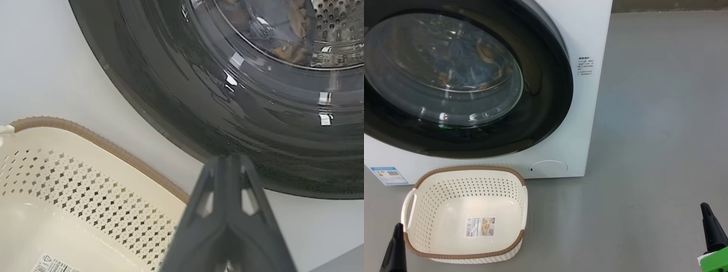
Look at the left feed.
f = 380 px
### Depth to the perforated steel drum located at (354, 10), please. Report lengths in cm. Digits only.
32.6

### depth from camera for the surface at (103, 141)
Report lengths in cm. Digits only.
48.1

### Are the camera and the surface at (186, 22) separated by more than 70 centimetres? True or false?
False.

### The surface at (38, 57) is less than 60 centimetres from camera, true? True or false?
True.

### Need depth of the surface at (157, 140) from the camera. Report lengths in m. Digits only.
0.468

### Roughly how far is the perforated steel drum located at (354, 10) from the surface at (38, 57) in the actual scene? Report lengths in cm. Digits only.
34.1

